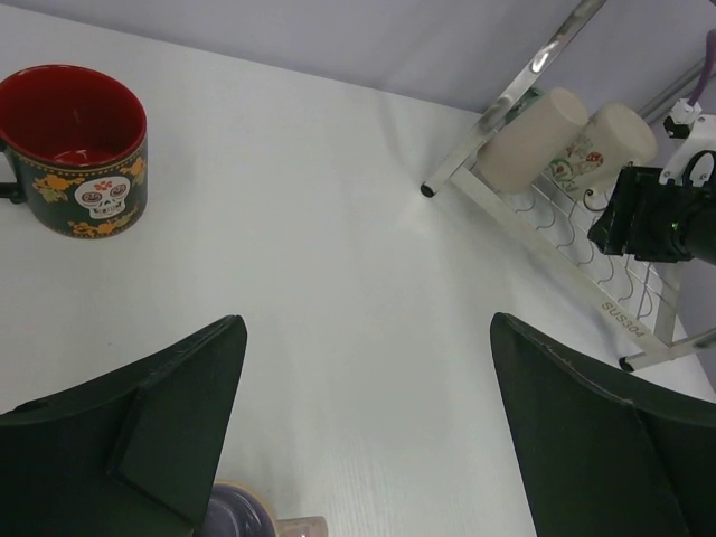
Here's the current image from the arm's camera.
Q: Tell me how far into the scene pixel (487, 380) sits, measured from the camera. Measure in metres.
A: That's 0.516 metres.
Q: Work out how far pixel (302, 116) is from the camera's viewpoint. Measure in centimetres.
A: Maybe 58.9 centimetres.
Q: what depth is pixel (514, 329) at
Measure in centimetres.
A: I'd say 12.5 centimetres.
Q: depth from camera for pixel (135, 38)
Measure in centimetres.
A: Estimated at 53.6 centimetres.
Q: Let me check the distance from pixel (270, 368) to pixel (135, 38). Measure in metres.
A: Roughly 0.443 metres in a straight line.
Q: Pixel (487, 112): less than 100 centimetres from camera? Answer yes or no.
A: yes
